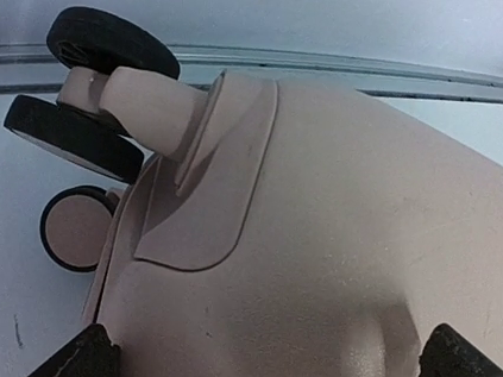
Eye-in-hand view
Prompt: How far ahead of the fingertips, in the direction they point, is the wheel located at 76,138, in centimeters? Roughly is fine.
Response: 4 cm more.

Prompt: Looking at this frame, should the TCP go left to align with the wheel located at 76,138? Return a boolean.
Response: true

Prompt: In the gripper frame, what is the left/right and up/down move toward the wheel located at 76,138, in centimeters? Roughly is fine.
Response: Shift 6 cm left and 4 cm up.

